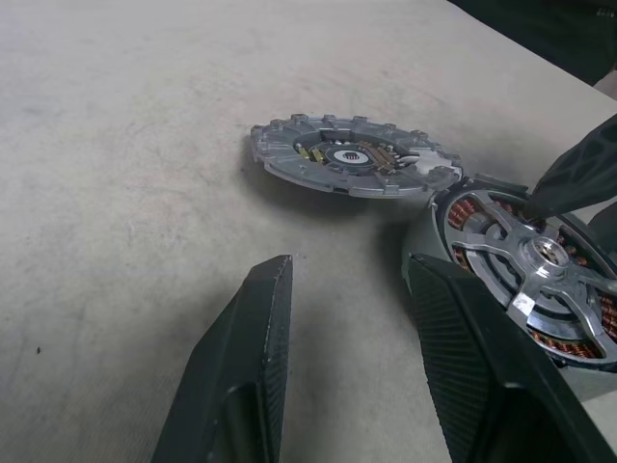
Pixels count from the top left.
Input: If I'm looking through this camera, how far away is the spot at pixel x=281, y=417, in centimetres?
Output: Approx. 8.7 centimeters
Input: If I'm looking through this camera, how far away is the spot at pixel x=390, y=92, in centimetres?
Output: Approx. 26.9 centimeters
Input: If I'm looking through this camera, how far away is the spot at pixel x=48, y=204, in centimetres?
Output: Approx. 12.9 centimeters
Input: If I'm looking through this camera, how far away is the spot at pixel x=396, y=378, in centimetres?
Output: Approx. 11.9 centimeters
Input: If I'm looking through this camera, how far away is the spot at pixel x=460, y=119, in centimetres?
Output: Approx. 27.0 centimeters
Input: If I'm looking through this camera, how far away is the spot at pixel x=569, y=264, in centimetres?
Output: Approx. 14.0 centimeters
